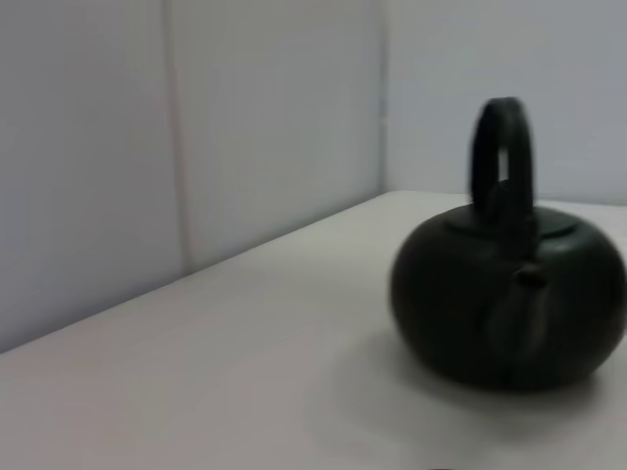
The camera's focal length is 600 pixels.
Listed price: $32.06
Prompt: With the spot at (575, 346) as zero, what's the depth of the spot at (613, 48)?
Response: 387 millimetres

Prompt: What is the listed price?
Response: $32.06

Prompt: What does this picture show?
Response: It shows a dark teapot with an upright handle on a white surface in front of pale panels.

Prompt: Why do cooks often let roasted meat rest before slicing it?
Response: Resting helps the meat hold on to more of its juices when it is cut.

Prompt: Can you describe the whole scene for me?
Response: A dark, rounded teapot with a tall looped handle sits on a plain white surface, its spout facing roughly toward the camera. Pale walls or panels with visible vertical seams stand behind it and to the left. The picture is somewhat blurry, and the rest of the surface looks mostly empty.

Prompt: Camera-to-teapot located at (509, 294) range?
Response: 261 millimetres

